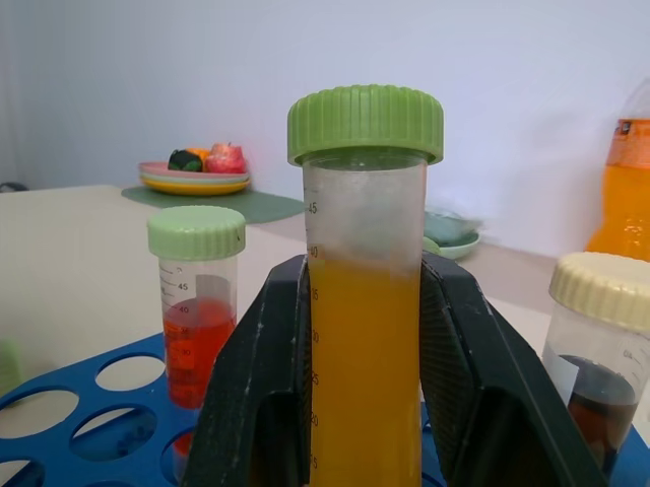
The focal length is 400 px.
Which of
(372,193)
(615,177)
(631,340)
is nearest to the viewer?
(372,193)

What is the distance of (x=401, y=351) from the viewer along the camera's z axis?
82mm

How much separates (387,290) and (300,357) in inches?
0.99

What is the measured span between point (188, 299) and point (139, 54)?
35.67 inches

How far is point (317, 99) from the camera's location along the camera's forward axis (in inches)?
2.85

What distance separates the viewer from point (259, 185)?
77.8 cm

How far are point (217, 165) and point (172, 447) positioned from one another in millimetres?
652

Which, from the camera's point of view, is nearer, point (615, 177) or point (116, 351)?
point (116, 351)

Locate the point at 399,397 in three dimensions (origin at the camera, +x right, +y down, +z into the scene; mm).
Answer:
(17, 32, 84)

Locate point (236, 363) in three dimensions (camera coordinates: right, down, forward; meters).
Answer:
(-0.013, 0.018, 0.061)

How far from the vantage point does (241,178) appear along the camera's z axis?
0.744 meters

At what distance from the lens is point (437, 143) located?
0.256ft

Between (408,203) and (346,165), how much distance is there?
0.047ft

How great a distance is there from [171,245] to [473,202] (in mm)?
505

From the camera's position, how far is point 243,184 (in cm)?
74.8

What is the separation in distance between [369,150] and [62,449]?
0.135 meters

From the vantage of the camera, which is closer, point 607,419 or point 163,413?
point 607,419

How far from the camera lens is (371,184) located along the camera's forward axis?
7.5 centimetres

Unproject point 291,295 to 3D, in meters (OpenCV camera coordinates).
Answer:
(-0.005, 0.010, 0.076)

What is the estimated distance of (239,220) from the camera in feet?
0.465

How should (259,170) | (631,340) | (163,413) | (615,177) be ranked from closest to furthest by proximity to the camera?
(631,340)
(163,413)
(615,177)
(259,170)

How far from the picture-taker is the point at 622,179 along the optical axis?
39.5cm
